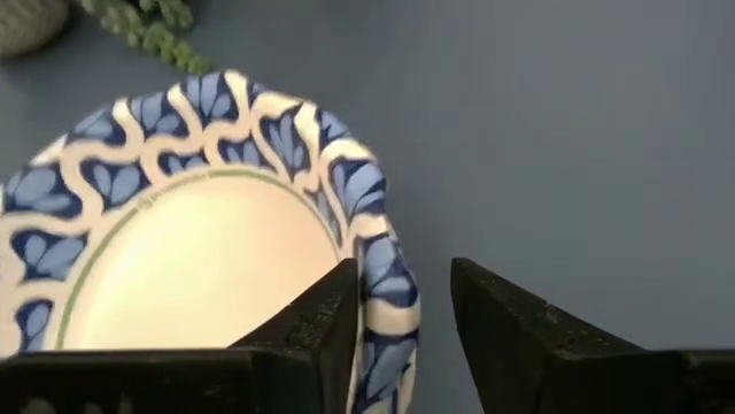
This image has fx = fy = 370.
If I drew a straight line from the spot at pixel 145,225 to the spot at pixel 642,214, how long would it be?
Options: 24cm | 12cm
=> 24cm
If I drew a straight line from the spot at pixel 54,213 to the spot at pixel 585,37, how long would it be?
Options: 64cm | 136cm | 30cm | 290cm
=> 30cm
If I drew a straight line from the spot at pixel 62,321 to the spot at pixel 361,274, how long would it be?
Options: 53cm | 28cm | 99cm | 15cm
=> 15cm
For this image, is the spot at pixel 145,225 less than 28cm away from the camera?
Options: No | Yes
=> Yes
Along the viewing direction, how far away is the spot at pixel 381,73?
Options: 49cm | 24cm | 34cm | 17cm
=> 24cm
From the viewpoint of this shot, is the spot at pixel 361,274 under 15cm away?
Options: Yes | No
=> Yes
